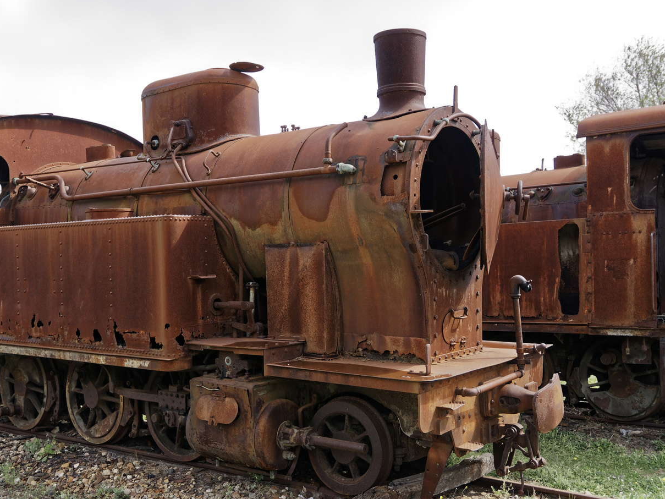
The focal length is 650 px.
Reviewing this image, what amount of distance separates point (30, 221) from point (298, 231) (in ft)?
12.4

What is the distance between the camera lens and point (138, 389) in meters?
6.12

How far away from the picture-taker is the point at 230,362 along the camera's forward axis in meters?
5.22

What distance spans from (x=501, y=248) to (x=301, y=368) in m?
4.07

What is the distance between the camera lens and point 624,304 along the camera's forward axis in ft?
22.7

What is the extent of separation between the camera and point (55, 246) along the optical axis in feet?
20.5

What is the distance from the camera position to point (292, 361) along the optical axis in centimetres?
498

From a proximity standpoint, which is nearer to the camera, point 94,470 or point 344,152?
point 344,152

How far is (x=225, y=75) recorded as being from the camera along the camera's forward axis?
6.60 metres

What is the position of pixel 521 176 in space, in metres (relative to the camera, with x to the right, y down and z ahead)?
(2.68, -1.03, 9.15)

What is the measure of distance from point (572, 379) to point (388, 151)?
4.68m

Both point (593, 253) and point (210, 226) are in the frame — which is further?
point (593, 253)

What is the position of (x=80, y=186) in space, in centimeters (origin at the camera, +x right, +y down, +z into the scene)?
(-268, -66, 697)

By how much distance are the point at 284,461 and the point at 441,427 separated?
4.84 ft

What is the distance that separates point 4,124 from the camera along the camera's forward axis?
766 centimetres

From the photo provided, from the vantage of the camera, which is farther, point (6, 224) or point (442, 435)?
point (6, 224)

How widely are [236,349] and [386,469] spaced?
1469mm

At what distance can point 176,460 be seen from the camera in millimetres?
5872

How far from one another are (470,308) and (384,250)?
1.14m

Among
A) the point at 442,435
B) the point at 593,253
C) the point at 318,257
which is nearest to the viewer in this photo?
the point at 442,435

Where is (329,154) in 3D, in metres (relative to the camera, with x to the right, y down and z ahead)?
(-0.02, -0.72, 4.95)

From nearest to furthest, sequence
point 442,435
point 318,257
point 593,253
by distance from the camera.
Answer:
point 442,435 → point 318,257 → point 593,253

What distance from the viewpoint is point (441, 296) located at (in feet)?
16.2
